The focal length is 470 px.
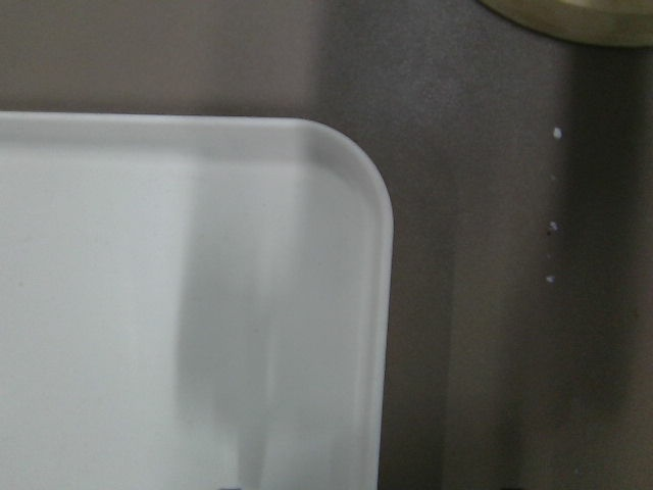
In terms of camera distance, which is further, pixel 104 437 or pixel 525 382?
pixel 104 437

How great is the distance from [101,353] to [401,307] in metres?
0.110

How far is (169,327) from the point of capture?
16.9 centimetres

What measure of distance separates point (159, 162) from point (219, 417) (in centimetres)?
9.3

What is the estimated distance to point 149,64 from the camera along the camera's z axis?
0.575 ft

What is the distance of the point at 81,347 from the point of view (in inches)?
6.82

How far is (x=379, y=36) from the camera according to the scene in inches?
6.40

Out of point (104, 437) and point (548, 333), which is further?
point (104, 437)

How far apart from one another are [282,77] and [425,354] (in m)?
0.108

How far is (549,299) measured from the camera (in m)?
0.150

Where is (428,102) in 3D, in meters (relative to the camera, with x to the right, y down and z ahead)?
(0.034, -0.048, 0.159)

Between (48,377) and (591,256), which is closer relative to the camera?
(591,256)

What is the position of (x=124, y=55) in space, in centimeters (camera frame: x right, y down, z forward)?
(-7.6, -7.1, 17.7)

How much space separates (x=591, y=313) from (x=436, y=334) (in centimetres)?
4.8

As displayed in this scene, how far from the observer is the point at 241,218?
0.545 feet

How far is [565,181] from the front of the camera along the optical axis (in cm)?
15.1

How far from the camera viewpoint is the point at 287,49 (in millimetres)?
167

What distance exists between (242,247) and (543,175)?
10.3 centimetres

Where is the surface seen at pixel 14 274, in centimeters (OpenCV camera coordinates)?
(-11.9, 1.2, 17.9)

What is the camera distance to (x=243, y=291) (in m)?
0.166

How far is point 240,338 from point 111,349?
0.049 metres
